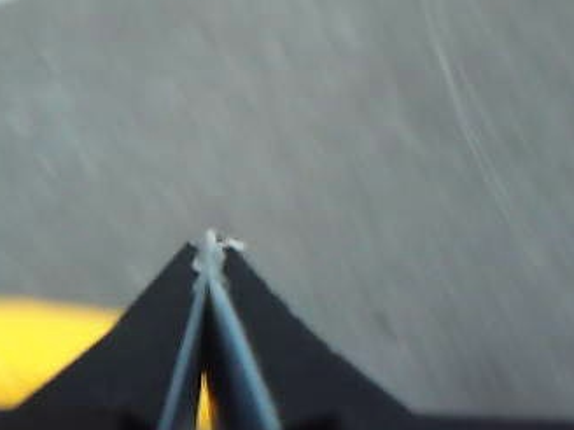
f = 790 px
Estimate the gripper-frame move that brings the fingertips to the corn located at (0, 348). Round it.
It's 8 centimeters left, 13 centimeters down and 14 centimeters forward.
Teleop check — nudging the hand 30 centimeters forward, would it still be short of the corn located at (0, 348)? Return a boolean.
False
